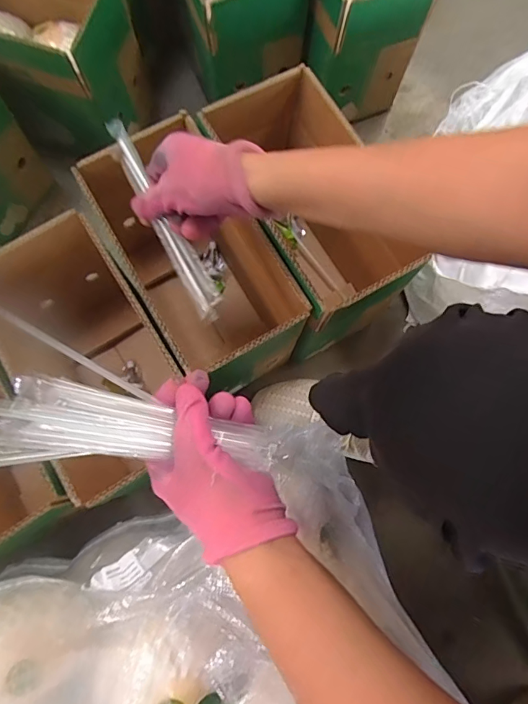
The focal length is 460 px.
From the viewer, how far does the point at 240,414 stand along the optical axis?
35.6cm

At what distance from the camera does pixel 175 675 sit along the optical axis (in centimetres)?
39.1

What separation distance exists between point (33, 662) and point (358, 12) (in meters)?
0.762

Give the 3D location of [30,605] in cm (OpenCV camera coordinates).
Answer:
(-21.3, 23.1, 41.6)

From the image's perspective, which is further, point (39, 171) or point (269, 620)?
point (39, 171)

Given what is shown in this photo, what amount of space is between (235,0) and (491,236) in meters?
0.453

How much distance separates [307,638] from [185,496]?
0.377 ft

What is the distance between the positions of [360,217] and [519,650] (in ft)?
2.015

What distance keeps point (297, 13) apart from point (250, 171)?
0.383m

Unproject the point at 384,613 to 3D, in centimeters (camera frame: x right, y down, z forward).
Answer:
(11.2, 24.2, 42.2)

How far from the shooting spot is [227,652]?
0.357 m

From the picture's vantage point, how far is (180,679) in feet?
1.293

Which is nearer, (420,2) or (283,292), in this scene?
(283,292)

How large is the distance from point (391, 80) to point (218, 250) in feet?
1.196

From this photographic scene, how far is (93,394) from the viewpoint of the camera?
1.093 feet

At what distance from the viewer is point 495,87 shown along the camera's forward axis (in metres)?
0.610

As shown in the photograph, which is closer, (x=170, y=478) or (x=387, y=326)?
(x=170, y=478)

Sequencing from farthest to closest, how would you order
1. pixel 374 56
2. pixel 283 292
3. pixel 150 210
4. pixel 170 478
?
1. pixel 374 56
2. pixel 283 292
3. pixel 150 210
4. pixel 170 478

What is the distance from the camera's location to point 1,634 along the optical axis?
39.8 centimetres

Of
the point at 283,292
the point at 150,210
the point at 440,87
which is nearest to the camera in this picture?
the point at 150,210

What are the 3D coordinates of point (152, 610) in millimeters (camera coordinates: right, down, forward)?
(-93, 215, 380)

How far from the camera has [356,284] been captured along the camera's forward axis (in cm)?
68.2

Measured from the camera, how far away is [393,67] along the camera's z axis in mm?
662
